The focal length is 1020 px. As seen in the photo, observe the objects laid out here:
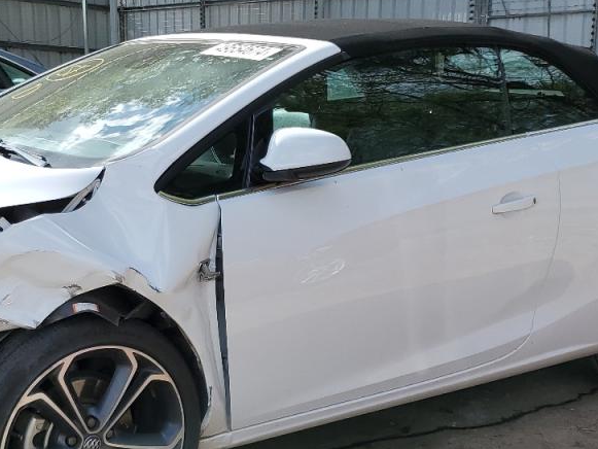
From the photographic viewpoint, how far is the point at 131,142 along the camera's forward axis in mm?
3253

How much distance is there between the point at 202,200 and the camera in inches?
123

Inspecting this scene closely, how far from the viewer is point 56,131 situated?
353 cm

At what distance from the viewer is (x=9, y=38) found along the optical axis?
1727 centimetres

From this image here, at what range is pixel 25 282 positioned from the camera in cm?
275

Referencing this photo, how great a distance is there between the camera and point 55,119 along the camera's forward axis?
3.65 meters

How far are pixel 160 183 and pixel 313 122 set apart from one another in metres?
0.66

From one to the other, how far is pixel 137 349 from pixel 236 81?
3.33ft

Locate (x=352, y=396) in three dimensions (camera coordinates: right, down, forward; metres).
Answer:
(0.18, 0.59, 3.50)

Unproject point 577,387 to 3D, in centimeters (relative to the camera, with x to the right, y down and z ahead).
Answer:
(127, 75, 474)

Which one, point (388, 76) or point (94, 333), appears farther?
point (388, 76)

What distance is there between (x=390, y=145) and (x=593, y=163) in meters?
0.96

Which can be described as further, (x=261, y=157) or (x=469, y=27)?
(x=469, y=27)

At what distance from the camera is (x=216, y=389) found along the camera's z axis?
3.16 metres

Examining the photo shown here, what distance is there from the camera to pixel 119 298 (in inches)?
117

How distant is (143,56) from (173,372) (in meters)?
1.49

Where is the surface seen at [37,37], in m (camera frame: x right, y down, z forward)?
(-4.58, -3.26, 17.73)

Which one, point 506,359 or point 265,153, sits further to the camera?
point 506,359

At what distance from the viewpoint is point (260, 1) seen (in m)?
17.3

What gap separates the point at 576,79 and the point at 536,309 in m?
1.00

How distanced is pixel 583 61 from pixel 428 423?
1641 millimetres
